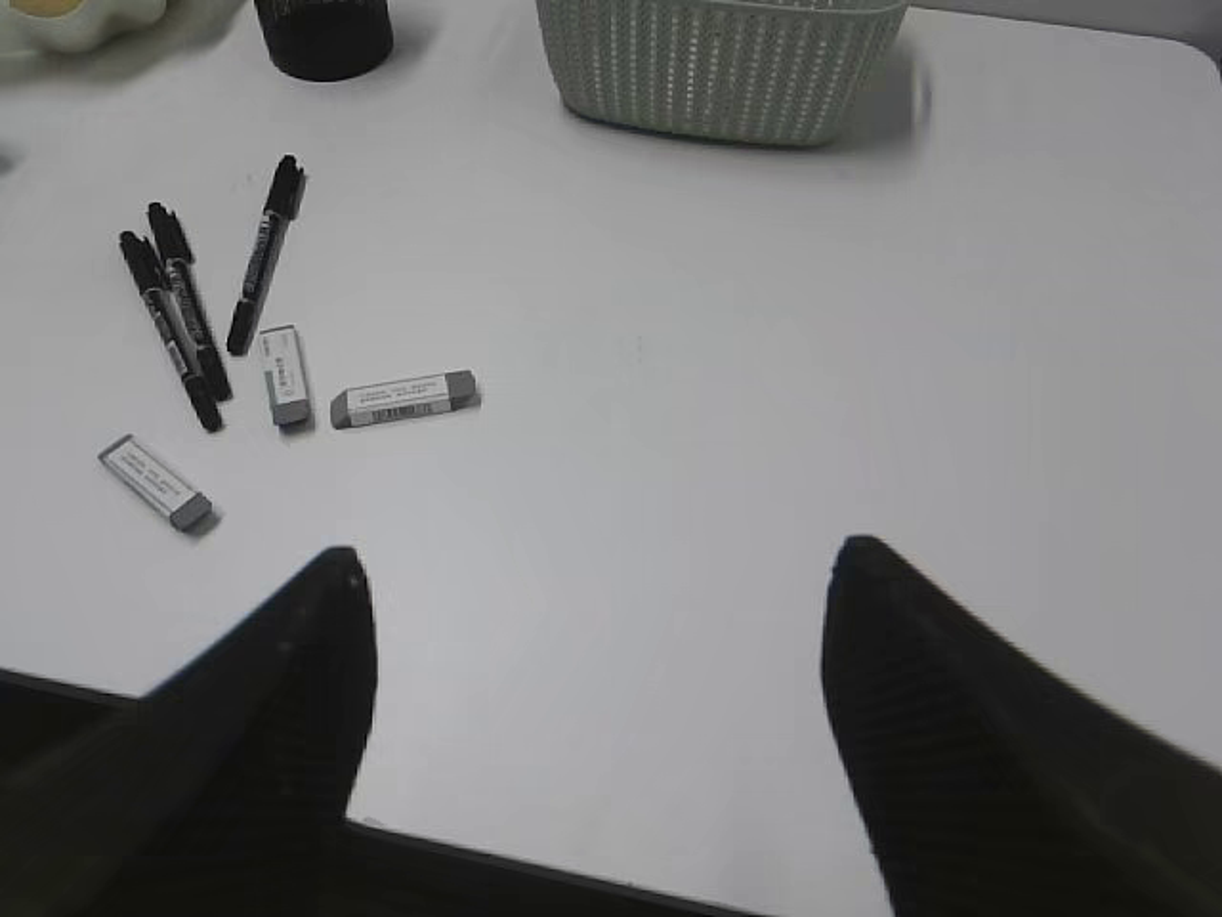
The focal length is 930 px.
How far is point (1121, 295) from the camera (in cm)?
47.2
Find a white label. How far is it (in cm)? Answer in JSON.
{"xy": [128, 459], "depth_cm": 38.4}
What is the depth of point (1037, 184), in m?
0.522
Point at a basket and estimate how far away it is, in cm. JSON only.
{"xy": [766, 71], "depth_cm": 49.3}
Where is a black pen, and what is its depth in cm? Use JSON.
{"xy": [287, 186], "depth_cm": 49.2}
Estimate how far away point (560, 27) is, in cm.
50.0
